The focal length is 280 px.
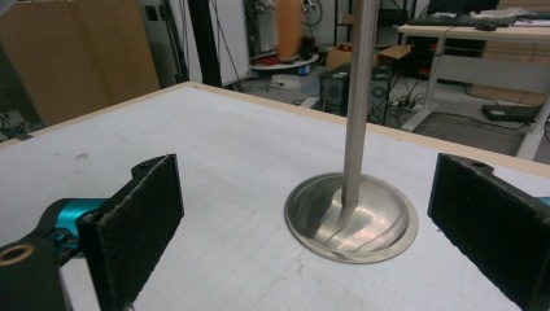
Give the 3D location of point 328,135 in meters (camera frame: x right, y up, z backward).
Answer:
(0.095, 0.036, -0.488)

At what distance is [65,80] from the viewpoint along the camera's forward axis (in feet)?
5.70

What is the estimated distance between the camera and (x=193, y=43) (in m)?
1.53

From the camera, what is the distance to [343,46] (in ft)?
9.25

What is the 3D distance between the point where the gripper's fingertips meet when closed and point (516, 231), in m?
0.07

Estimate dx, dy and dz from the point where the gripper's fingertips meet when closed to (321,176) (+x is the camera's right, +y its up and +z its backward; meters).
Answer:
(0.054, -0.020, -0.268)

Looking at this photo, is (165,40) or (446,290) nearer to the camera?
(446,290)

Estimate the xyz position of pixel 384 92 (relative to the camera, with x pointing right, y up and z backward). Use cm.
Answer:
(66.3, 38.1, -168.6)

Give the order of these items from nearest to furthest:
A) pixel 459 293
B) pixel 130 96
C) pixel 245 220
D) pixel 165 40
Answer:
pixel 459 293 < pixel 245 220 < pixel 130 96 < pixel 165 40

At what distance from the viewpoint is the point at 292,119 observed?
0.56 metres

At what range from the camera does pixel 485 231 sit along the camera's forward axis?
0.240 feet

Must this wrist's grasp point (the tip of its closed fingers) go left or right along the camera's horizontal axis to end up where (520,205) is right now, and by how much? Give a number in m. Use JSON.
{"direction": "right", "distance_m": 0.047}

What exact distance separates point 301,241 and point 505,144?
70.61 inches

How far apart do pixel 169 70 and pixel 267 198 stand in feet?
8.22

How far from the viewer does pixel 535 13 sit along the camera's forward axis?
1344 millimetres

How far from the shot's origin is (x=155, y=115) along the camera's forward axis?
2.039 ft

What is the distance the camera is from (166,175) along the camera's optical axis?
0.09 m

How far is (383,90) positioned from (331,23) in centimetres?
190.1

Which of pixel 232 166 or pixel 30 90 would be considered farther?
pixel 30 90

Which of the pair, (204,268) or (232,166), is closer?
(204,268)

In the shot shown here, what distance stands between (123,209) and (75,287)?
10.90 inches

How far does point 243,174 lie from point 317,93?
7.417ft

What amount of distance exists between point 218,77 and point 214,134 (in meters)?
1.17

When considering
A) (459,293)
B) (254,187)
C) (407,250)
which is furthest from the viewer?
(254,187)

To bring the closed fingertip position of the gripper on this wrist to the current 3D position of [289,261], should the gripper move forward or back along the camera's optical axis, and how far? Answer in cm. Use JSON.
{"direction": "forward", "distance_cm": 16.1}

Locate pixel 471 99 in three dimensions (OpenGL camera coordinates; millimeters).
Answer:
(1515, 438, -2144)

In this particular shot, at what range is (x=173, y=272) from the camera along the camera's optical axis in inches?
10.66
